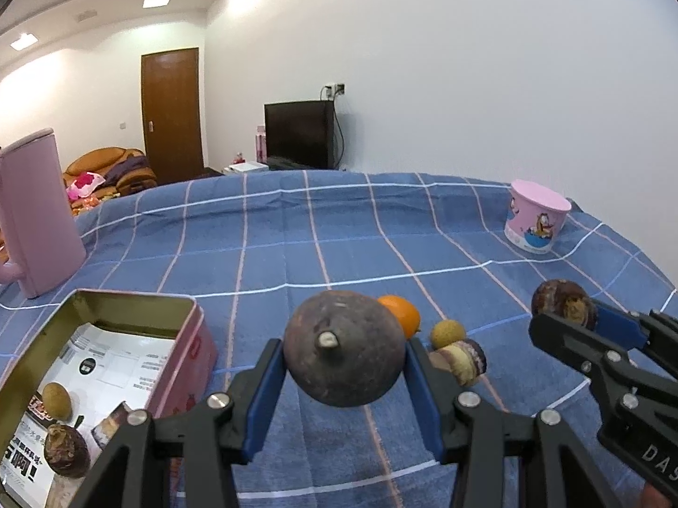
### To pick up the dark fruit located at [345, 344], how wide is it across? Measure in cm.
4.6

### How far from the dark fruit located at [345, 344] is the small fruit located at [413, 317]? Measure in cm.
12.1

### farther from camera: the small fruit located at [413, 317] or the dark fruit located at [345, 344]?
small fruit

